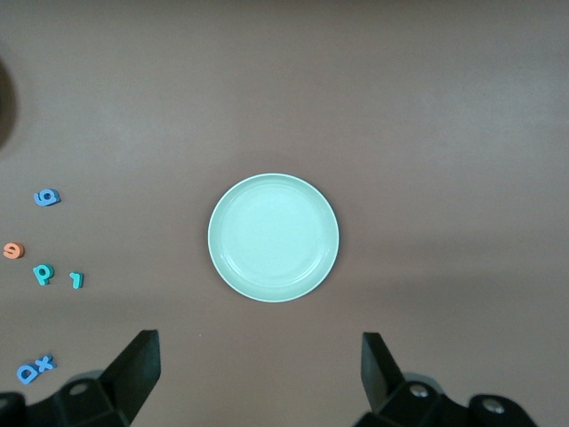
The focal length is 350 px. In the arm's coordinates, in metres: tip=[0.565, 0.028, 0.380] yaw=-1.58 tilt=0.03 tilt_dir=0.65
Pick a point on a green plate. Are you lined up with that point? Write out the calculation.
Green plate: at (273, 236)
Going straight down, the gripper lands at: (281, 230)
Offset right in the picture ~ -0.014 m
Offset up in the picture ~ -0.009 m
Picture right, in the arm's axes = (cos(yaw), sin(yaw)) = (cos(-1.58), sin(-1.58)) = (-0.009, -1.000)
Picture up, in the arm's axes = (-sin(yaw), cos(yaw)) = (1.000, -0.009)
Move = offset right * picture right + offset up * picture up = -0.014 * (-0.009, -1.000) + (-0.009) * (1.000, -0.009) = (-0.009, 0.014) m
Target = tip + move = (0.565, 0.028) + (-0.009, 0.014) = (0.556, 0.042) m
Length of the move = sqrt((-0.009)**2 + 0.014**2) = 0.017 m
Lined up (within 0.02 m)? 0.017 < 0.02, so yes
